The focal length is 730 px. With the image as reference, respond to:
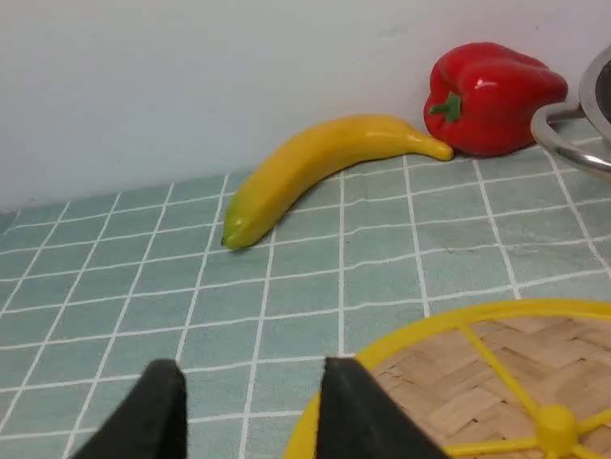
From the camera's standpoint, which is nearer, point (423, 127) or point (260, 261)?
point (260, 261)

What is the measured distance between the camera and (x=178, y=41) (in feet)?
1.756

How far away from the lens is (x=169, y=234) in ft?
1.716

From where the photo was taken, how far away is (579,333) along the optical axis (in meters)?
0.356

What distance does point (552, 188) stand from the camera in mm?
479

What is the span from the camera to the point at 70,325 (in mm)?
449

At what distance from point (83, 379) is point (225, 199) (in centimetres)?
19.6

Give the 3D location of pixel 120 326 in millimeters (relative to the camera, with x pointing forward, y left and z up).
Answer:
(439, 113, -59)

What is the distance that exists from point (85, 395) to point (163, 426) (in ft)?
1.063

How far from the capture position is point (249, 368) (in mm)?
388

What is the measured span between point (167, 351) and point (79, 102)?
0.802 feet

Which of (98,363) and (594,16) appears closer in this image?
(98,363)

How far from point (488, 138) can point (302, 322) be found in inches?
7.78

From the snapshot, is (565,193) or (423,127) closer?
(565,193)

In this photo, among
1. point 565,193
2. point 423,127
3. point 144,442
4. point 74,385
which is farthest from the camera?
point 423,127

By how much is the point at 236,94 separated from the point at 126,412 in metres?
0.486

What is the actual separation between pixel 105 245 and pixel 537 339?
30.9 cm

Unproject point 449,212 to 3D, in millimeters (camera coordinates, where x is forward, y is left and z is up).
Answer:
(477, -91, 11)

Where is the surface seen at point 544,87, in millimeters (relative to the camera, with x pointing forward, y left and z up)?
(509, -159, 95)

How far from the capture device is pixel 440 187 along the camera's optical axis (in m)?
0.506

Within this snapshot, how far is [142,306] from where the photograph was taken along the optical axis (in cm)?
45.3

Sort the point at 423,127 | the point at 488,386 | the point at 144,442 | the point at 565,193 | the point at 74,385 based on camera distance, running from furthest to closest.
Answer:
the point at 423,127, the point at 565,193, the point at 74,385, the point at 488,386, the point at 144,442

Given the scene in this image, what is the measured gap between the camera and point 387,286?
42.3cm
